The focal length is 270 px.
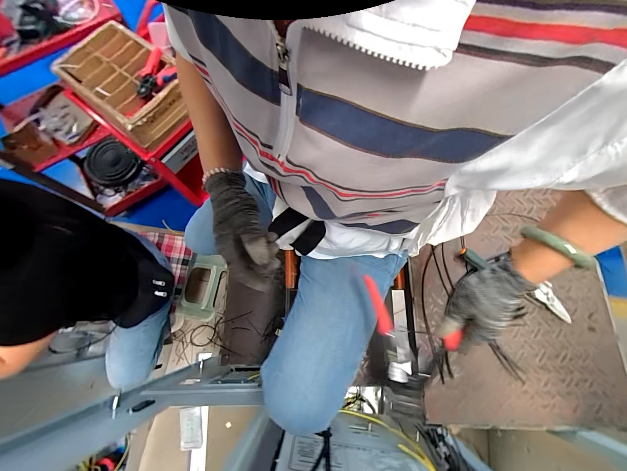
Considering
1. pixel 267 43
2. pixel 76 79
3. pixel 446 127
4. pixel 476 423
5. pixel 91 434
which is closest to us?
pixel 446 127

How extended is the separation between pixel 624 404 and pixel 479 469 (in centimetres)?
28.4

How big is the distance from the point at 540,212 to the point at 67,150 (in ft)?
5.859

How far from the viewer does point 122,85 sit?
2.657 ft

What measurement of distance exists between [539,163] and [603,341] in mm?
570

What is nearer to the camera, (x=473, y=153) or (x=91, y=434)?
(x=473, y=153)

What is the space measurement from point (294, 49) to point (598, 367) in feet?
2.438

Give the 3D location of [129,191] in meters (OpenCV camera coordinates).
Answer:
(-1.090, -0.258, 1.607)

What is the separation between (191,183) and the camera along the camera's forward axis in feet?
3.484

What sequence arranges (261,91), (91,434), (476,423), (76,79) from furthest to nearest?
(76,79) → (91,434) → (476,423) → (261,91)

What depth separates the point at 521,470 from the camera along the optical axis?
1.118m

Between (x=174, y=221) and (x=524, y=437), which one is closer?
(x=524, y=437)

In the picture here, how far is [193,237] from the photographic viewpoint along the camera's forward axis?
693 mm

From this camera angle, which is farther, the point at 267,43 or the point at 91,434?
the point at 91,434

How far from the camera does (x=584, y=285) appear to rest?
0.553 meters

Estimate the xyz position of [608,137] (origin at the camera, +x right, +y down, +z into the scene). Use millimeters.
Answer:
(200, -66, 185)

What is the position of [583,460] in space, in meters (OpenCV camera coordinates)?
(0.912, 0.759, 0.922)

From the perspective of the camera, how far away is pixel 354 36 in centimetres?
14.0

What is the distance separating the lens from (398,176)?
20.6 cm

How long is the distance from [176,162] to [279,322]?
27.10 inches

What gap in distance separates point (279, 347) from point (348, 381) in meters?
0.118

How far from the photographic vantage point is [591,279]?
1.824 ft

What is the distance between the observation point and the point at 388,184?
0.216 meters
